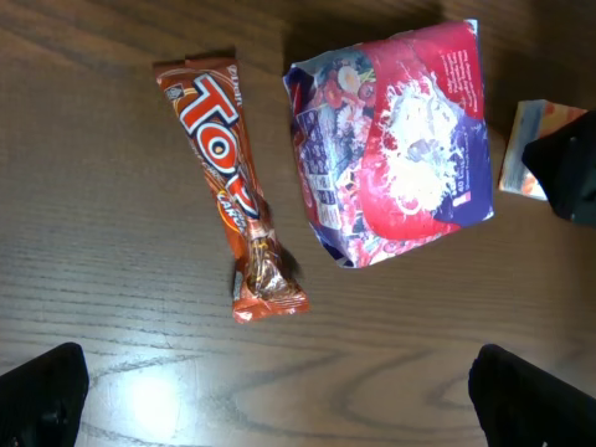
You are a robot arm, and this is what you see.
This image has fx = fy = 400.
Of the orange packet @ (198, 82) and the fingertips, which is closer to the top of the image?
The orange packet @ (198, 82).
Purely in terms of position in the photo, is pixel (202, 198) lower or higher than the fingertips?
Higher.
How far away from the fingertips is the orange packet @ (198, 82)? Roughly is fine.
7 inches.
